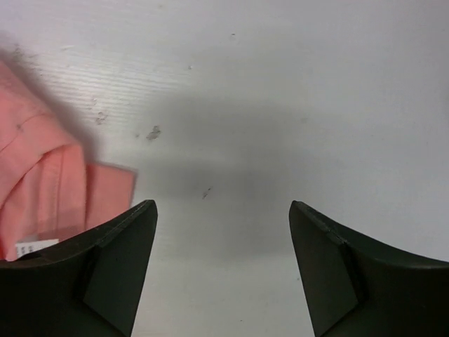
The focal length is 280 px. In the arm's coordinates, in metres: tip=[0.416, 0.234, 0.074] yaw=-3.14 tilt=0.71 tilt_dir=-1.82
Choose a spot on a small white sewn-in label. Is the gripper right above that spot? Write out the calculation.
Small white sewn-in label: at (22, 246)
Spot straight below the gripper: (205, 179)
Error right in the picture ≈ -0.112 m
Error up in the picture ≈ -0.025 m
Picture right, in the arm's axes = (cos(yaw), sin(yaw)) = (cos(-3.14), sin(-3.14)) = (-1.000, -0.002)
Picture up, in the arm's axes = (-sin(yaw), cos(yaw)) = (0.002, -1.000)
Move = error right · picture right + error up · picture up = -0.112 · (-1.000, -0.002) + (-0.025) · (0.002, -1.000) = (0.112, 0.025) m
Goal = tip + move = (0.416, 0.234) + (0.112, 0.025) = (0.528, 0.259) m
Distance to move = √(0.112² + 0.025²) = 0.115 m
Lined up (within 0.02 m)? 0.115 ≥ 0.02, so no
